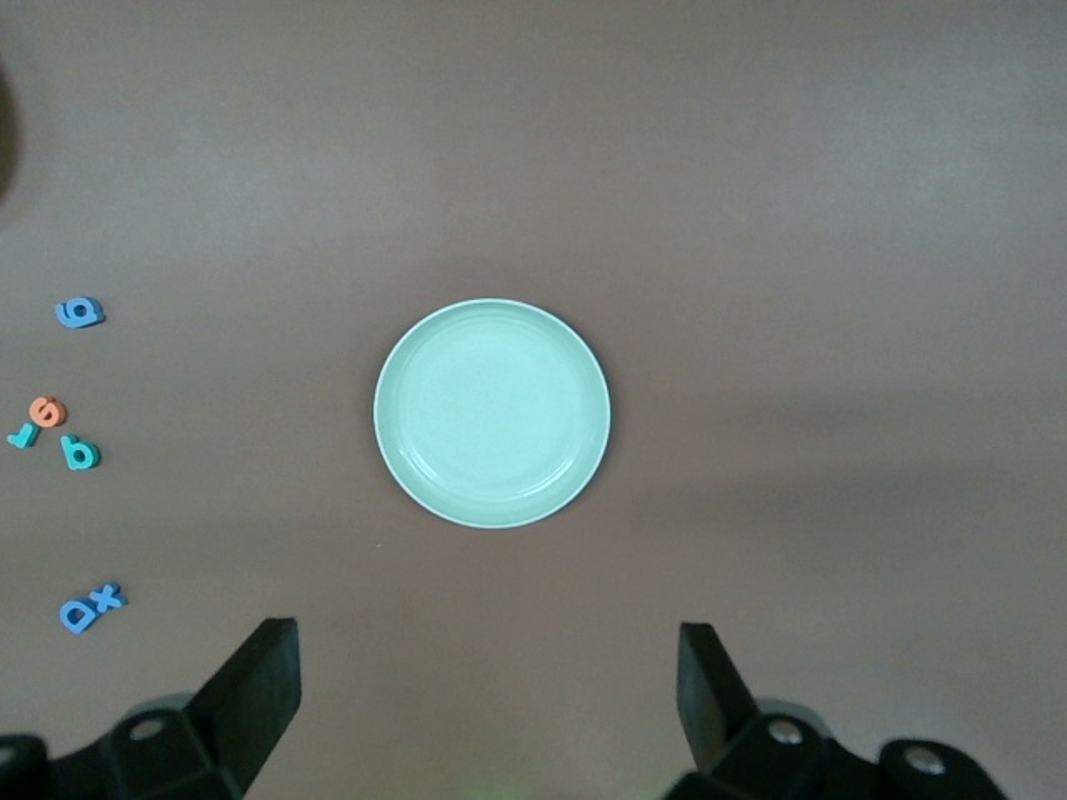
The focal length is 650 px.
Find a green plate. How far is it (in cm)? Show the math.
Pixel: (490, 399)
Edge pixels: (374, 413), (609, 413)
Apparent size = 609 - 374 = 235 px
Physical size: about 19.9 cm
Distance from the camera = focal length * physical size / apparent size = 650 * 19.9 / 235 = 55.0 cm
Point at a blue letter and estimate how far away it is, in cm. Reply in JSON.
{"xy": [84, 457], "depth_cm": 58.0}
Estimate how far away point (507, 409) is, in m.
0.562
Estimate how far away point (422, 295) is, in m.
0.548
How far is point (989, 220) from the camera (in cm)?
53.0
